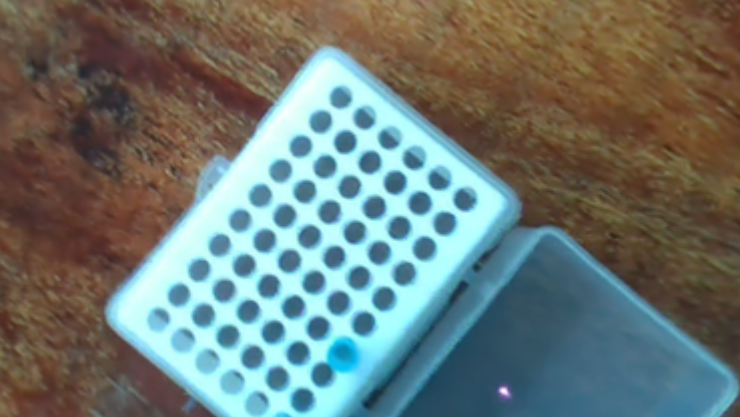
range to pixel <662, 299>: 35.3 cm
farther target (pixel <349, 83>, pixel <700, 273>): Pixel <700, 273>
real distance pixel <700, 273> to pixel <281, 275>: 16.5 cm
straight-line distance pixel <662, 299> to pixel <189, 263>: 18.1 cm
